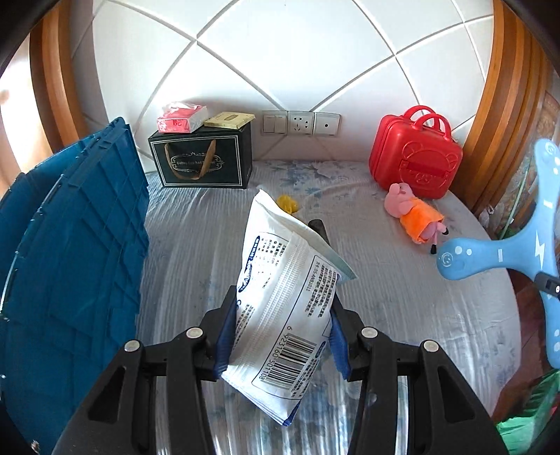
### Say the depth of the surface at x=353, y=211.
566 mm

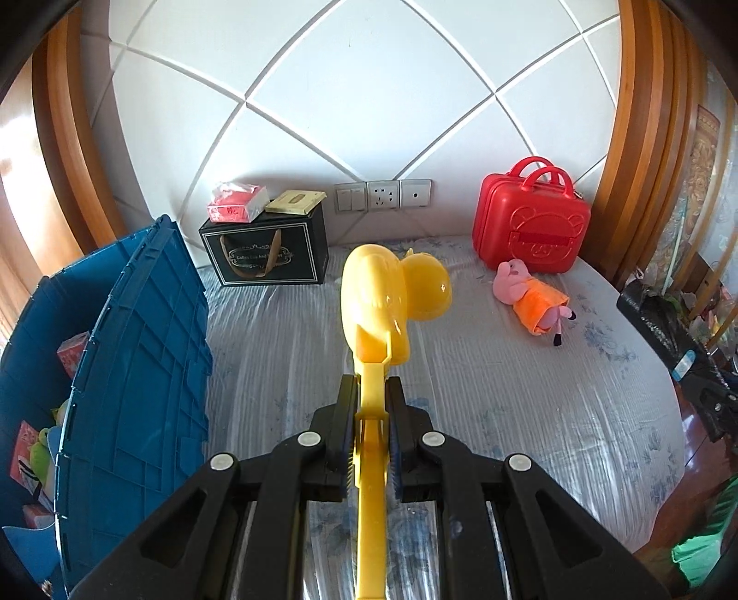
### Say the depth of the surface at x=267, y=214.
555 mm

